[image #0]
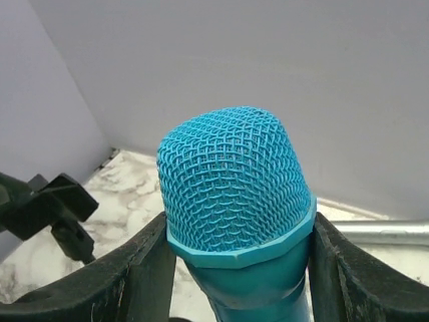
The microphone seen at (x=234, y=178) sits 10.5cm from the camera.
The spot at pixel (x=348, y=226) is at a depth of 55.7cm.
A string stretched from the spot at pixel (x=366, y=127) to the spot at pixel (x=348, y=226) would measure 14.7cm.
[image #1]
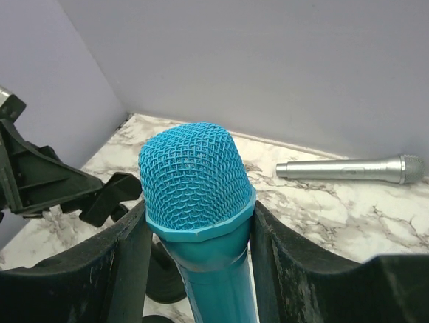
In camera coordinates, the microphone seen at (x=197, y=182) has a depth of 10.7cm.
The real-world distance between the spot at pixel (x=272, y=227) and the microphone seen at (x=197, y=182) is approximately 3.2cm.
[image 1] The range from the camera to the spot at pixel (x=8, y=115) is 35.0cm.
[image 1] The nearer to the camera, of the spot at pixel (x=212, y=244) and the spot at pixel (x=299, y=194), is the spot at pixel (x=212, y=244).
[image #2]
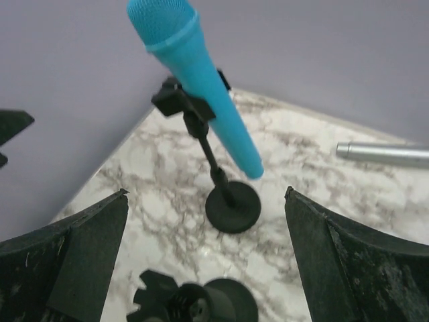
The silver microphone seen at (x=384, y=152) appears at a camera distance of 47.8cm.
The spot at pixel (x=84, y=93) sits 60.3cm from the camera.
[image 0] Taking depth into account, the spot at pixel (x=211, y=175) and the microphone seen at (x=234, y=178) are 0.6cm apart.
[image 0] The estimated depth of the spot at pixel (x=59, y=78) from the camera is 80.7cm.
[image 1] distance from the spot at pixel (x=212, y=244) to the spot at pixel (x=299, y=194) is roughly 43.7cm
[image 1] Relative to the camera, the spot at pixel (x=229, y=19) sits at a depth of 47.2cm.
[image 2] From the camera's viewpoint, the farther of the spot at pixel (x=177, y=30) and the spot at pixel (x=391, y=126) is the spot at pixel (x=391, y=126).
